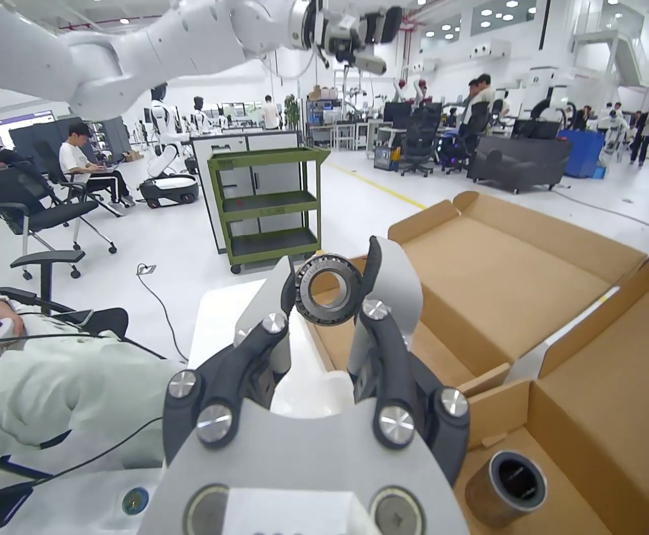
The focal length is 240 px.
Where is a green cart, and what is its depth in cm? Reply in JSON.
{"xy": [262, 245], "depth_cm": 169.5}
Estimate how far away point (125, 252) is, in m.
1.945
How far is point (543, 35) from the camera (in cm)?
345.0
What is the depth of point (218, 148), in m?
1.525
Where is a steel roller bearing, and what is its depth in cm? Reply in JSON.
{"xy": [336, 312], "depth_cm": 12.2}
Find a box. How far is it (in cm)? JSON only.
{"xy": [505, 273], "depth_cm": 39.4}
